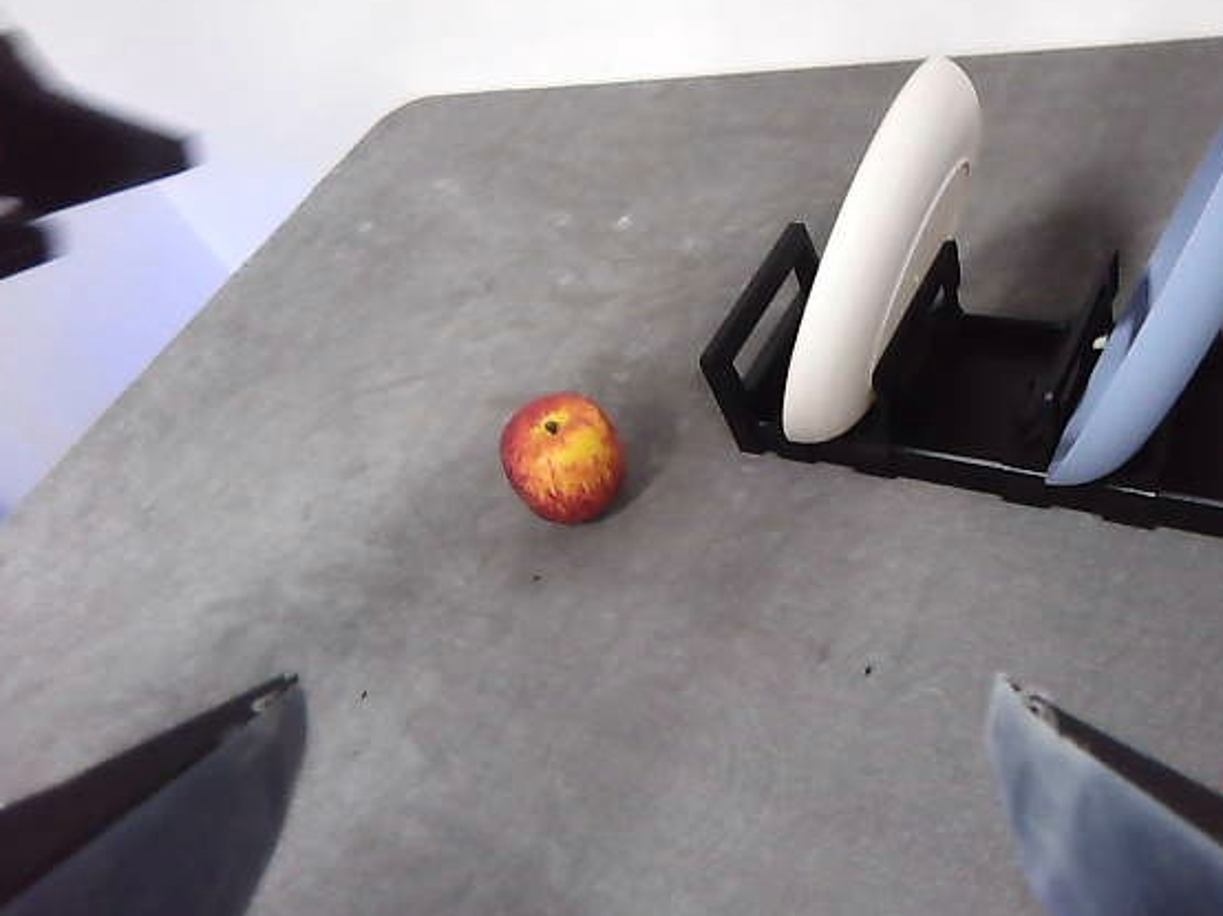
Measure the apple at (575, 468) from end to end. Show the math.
True size: about 7.9 cm
Edges: (517, 409), (610, 503)
Size in the image = sqrt((610 - 517)^2 + (503 - 409)^2) = 132 px
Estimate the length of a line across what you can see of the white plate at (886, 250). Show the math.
True size: about 17.9 cm
Edges: (796, 442), (964, 72)
Size in the image = sqrt((964 - 796)^2 + (442 - 72)^2) = 406 px
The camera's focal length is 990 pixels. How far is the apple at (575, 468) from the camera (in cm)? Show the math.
Depth = focal length * true size / size in the image = 990 * 7.9 / 132 = 59.2 cm
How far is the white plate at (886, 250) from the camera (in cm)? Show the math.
Depth = focal length * true size / size in the image = 990 * 17.9 / 406 = 43.6 cm
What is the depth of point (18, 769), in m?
0.657
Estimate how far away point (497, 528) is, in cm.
63.6
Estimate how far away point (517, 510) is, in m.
0.639
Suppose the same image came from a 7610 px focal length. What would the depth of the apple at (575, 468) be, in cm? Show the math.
Depth = focal length * true size / size in the image = 7610 * 7.9 / 132 = 455.4 cm
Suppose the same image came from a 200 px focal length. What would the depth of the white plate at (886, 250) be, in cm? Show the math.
Depth = focal length * true size / size in the image = 200 * 17.9 / 406 = 8.8 cm
